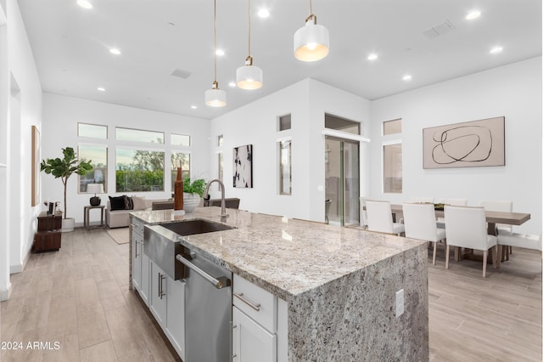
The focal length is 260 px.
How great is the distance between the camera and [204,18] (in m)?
3.47

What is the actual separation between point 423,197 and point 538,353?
3.97 meters

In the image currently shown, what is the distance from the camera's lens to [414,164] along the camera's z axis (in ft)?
19.8

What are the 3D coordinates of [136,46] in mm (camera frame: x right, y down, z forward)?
(-2216, -2202, 4195)

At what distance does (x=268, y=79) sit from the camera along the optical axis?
216 inches

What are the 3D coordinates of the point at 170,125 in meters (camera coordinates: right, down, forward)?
(-3.31, -1.83, 8.43)

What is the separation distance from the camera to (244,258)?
1155 mm

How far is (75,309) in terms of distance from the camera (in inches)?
97.3

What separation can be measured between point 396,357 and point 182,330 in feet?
4.08

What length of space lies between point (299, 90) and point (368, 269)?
5126 millimetres

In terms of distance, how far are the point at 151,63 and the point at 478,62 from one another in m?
6.04

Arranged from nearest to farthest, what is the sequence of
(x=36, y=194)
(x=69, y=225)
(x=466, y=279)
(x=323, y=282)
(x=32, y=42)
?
(x=323, y=282) → (x=466, y=279) → (x=32, y=42) → (x=36, y=194) → (x=69, y=225)

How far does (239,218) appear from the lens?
94.1 inches

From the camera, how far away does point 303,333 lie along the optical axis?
81cm

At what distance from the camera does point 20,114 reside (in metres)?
3.54

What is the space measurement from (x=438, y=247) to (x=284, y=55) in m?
4.42

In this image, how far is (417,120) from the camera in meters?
5.97

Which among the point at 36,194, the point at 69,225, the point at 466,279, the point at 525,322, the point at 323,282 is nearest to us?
the point at 323,282

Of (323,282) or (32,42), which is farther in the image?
(32,42)

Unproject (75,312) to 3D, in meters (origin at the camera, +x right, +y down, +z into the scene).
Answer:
(-1.85, 1.24, 2.42)

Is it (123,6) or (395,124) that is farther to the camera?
(395,124)

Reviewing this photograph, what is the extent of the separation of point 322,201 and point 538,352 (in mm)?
3964

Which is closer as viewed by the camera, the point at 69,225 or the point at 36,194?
the point at 36,194
